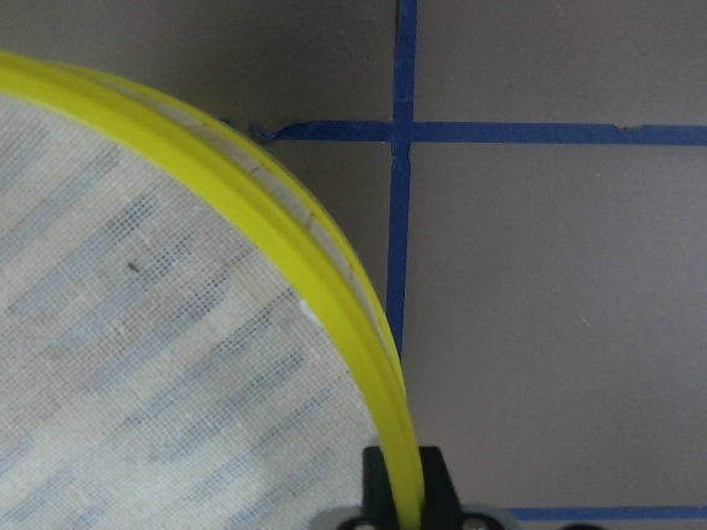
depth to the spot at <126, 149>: 13 centimeters
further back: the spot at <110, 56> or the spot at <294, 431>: the spot at <110, 56>
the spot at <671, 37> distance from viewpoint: 27 centimeters
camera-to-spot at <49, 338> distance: 15 centimeters
